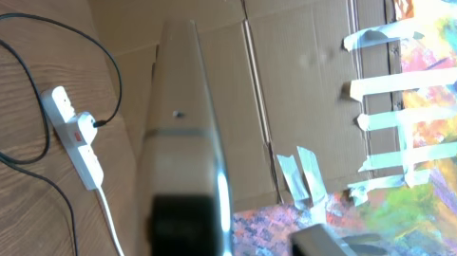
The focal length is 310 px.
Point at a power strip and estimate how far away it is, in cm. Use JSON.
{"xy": [73, 125], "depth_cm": 53.2}
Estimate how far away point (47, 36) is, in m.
0.598
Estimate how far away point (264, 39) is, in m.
0.922
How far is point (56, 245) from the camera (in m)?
0.470
